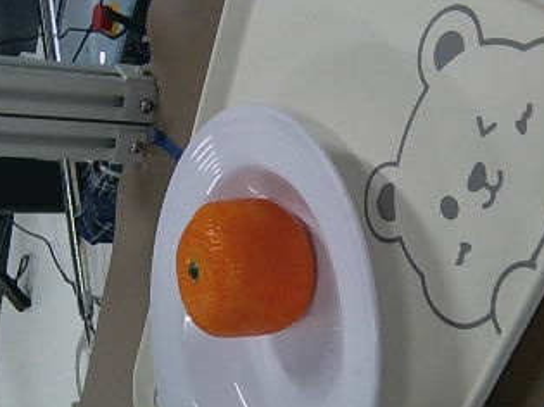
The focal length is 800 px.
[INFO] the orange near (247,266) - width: 0.068 metres
